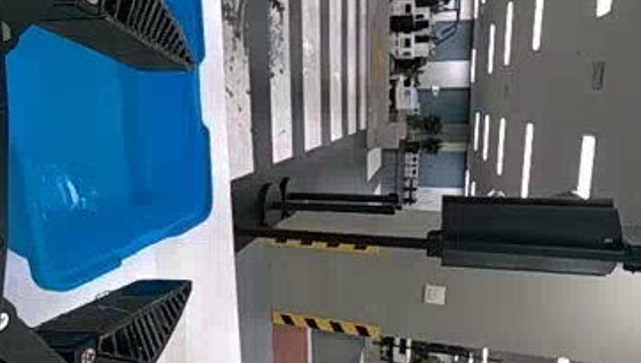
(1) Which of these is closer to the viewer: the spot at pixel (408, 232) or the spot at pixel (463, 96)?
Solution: The spot at pixel (408, 232)
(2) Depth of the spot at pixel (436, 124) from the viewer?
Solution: 1200 cm
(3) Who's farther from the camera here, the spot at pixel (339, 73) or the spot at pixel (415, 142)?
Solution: The spot at pixel (415, 142)
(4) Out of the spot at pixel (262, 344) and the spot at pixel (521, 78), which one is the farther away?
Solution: The spot at pixel (521, 78)
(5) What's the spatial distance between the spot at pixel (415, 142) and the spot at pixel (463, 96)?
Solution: 200 cm
